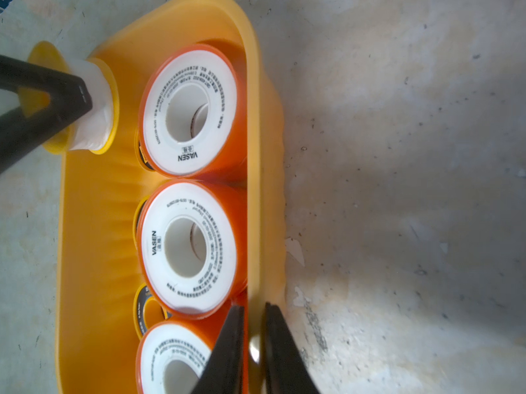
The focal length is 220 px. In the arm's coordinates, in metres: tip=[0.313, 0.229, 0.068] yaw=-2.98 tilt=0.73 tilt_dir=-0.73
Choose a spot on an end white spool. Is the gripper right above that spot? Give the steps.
End white spool: pixel (190, 110)
Going straight down, the gripper lands at: (289, 282)
Error right in the picture ~ -0.043 m
Error up in the picture ~ 0.100 m
Picture right, in the arm's axes = (cos(yaw), sin(yaw)) = (cos(-2.98), sin(-2.98)) = (-0.987, -0.161)
Picture up, in the arm's axes = (-sin(yaw), cos(yaw)) = (0.161, -0.987)
Move = error right * picture right + error up * picture up = -0.043 * (-0.987, -0.161) + 0.100 * (0.161, -0.987) = (0.059, -0.092) m
New position = tip + move = (0.313, 0.229) + (0.059, -0.092) = (0.372, 0.137) m
Distance to move = sqrt(0.059**2 + (-0.092)**2) = 0.109 m
Lined up (within 0.02 m)? 0.109 >= 0.02, so no
